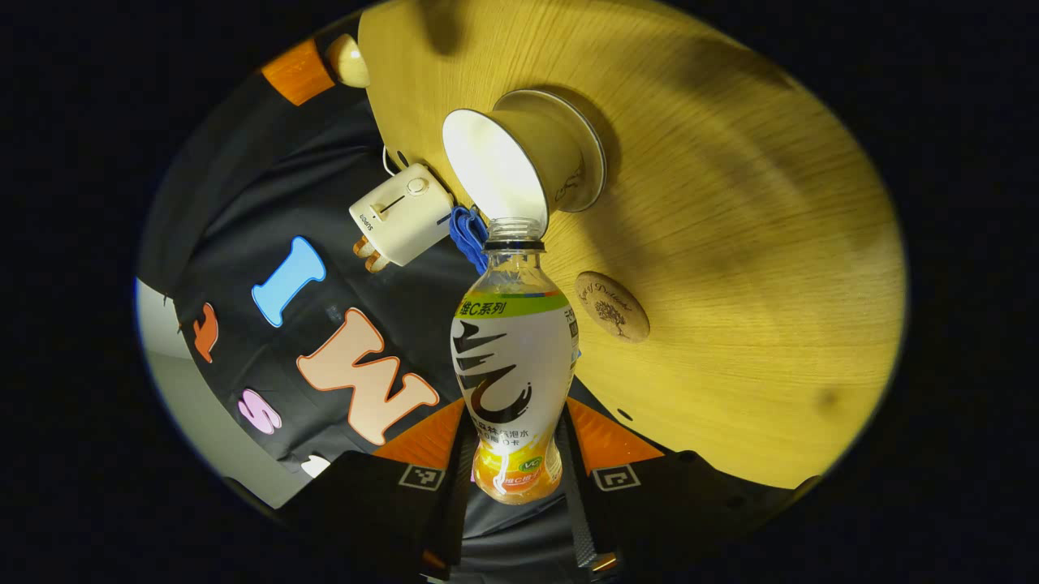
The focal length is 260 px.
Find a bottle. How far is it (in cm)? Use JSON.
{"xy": [514, 325], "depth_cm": 9.0}
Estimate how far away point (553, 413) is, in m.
0.100
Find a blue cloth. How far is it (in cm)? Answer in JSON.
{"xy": [467, 224], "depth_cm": 37.2}
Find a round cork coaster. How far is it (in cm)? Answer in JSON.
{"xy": [611, 305], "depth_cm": 21.0}
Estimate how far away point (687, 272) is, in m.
0.121
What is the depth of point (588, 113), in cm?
9.2
